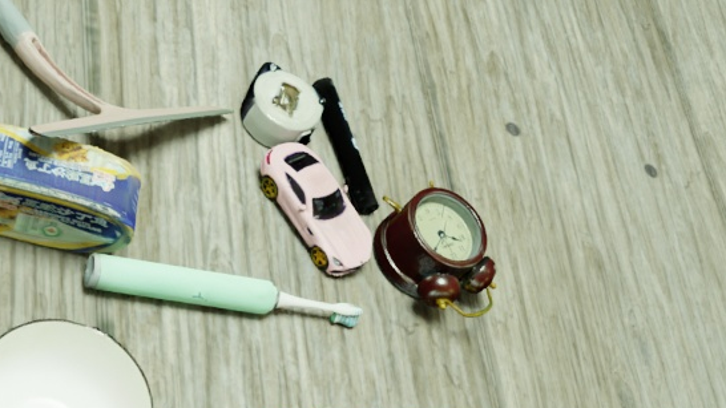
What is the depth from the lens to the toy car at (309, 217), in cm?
98.8
